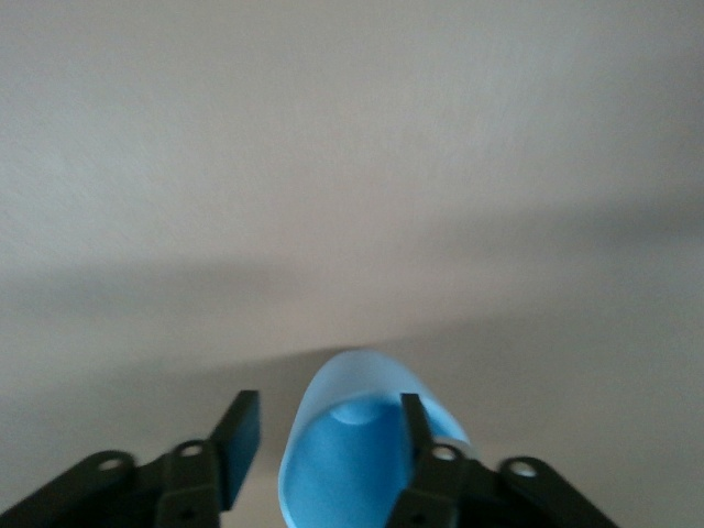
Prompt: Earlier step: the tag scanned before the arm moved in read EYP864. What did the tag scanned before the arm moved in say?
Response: EYP864

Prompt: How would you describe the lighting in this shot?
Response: Dim, with soft shadows

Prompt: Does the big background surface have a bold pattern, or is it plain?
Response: Plain, no bold pattern

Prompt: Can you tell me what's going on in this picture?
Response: Two black gripper fingers are positioned around a light blue cup, with one finger reaching over its rim, against a plain greyish surface.

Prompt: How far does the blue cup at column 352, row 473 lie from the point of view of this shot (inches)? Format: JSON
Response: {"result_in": 8.7}

